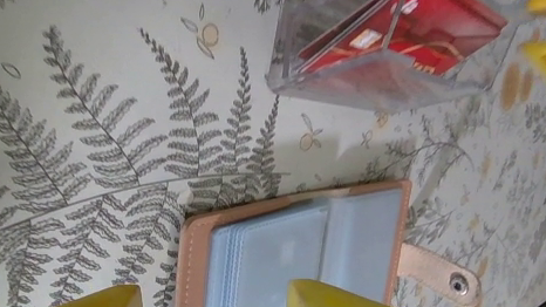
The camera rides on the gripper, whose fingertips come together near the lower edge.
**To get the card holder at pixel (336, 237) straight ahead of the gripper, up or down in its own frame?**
down

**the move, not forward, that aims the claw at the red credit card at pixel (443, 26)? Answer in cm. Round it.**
right by 9cm, up by 3cm

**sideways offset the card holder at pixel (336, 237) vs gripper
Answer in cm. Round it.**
right by 6cm

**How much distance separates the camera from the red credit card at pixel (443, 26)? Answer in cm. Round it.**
roughly 18cm

